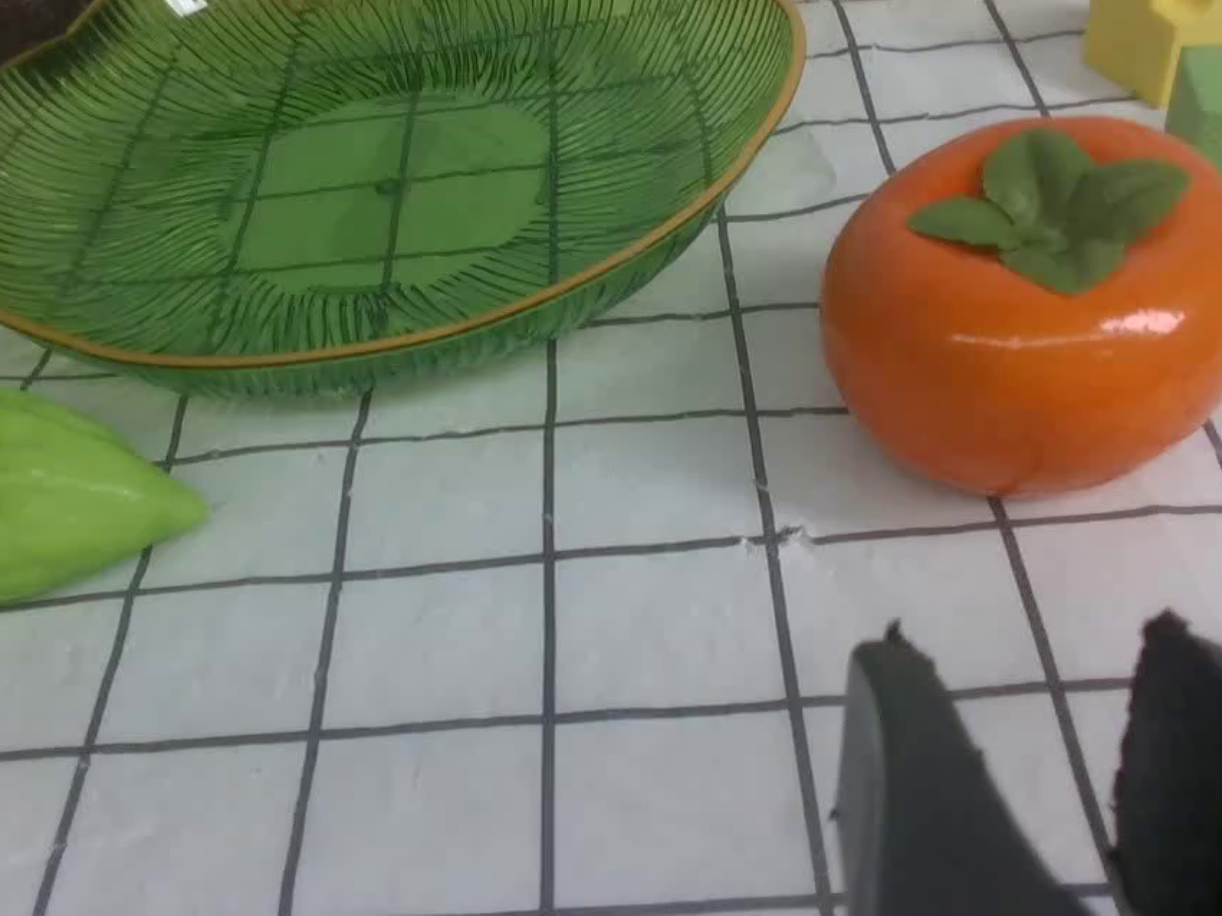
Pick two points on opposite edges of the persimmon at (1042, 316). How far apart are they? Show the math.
Physical size ~ 7.4 cm
Edges: (1025, 120), (1059, 492)
Size in pixels = sqrt((1059 - 1025)**2 + (492 - 120)**2) = 374 px
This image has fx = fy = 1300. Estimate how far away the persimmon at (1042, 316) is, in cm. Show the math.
Depth = focal length * physical size / size in pixels = 1300 * 7.4 / 374 = 25.7 cm
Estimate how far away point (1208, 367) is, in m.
0.239
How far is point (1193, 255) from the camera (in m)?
0.238
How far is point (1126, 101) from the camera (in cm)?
37.3
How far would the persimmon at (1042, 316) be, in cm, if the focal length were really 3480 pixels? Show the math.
Depth = focal length * physical size / size in pixels = 3480 * 7.4 / 374 = 68.9 cm
